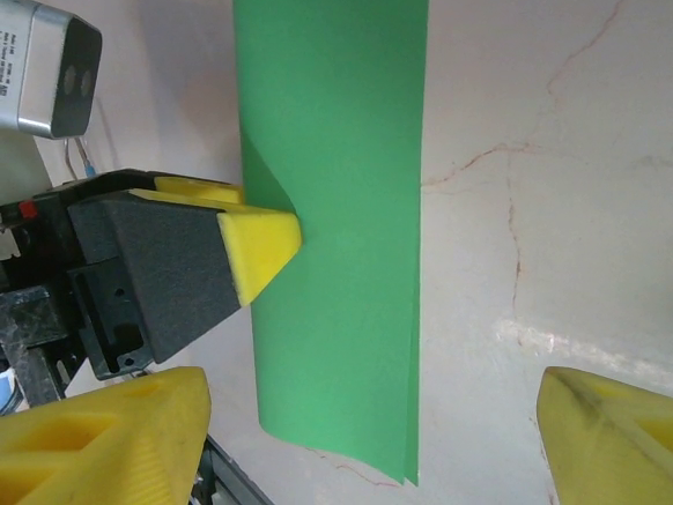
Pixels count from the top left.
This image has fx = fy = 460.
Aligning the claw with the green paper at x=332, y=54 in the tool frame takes 1.6 cm left and 5.4 cm up.
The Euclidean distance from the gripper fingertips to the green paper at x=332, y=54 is 12.4 cm.
